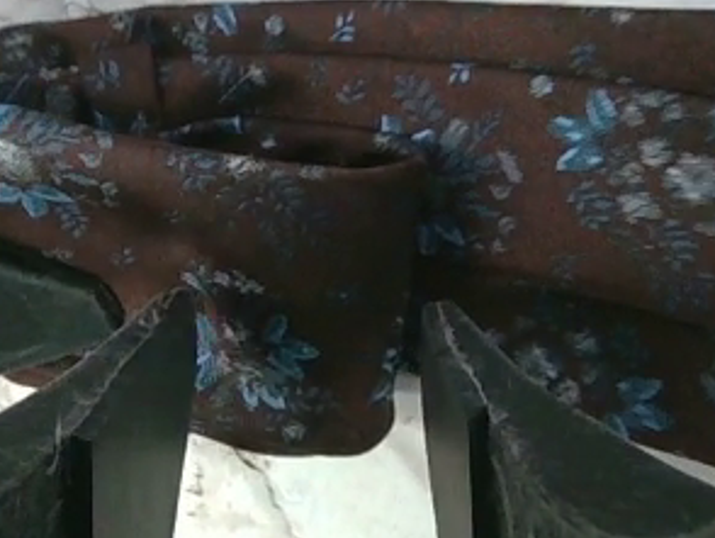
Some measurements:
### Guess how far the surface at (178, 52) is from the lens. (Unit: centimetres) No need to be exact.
17

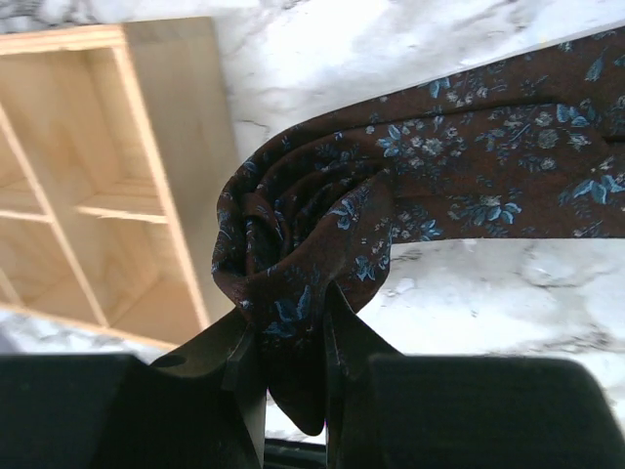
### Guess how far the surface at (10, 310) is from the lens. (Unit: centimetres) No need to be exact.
25

